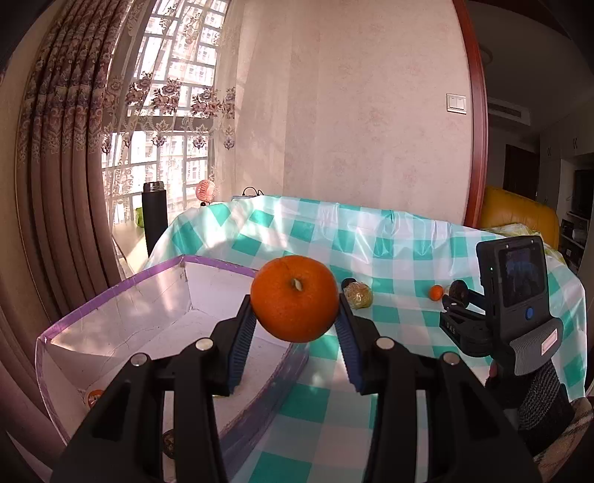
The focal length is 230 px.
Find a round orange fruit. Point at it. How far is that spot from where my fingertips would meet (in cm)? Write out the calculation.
Where the fingertips would meet: at (295, 303), depth ≈ 13.1 cm
Round orange fruit: at (293, 294), depth ≈ 9.8 cm
Forward = object depth - fingertip depth = 9.8 - 13.1 = -3.3 cm
Right of the fingertips ≈ -0.1 cm
Down from the fingertips ≈ -1.3 cm
Total distance = sqrt(forward^2 + right^2 + down^2) = sqrt((-3.3)^2 + (-0.1)^2 + (-1.3)^2) = 3.5 cm
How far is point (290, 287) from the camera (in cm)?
9.9
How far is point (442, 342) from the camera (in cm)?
33.3
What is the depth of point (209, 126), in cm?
105.9
